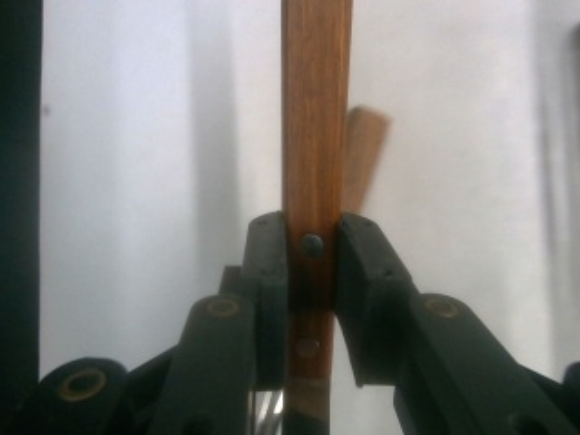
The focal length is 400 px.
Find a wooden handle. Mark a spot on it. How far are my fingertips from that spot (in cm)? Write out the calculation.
Where the fingertips would meet: pixel (306, 240), depth ≈ 11.2 cm
Wooden handle: pixel (316, 19), depth ≈ 7.5 cm
Ahead = object depth - fingertip depth = 7.5 - 11.2 = -3.7 cm
Right of the fingertips ≈ -0.1 cm
Down from the fingertips ≈ -4.4 cm
Distance = sqrt(ahead^2 + right^2 + down^2) = sqrt((-3.7)^2 + (-0.1)^2 + (-4.4)^2) = 5.7 cm
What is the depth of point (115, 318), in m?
0.144
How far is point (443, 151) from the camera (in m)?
0.174
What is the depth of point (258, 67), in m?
0.159
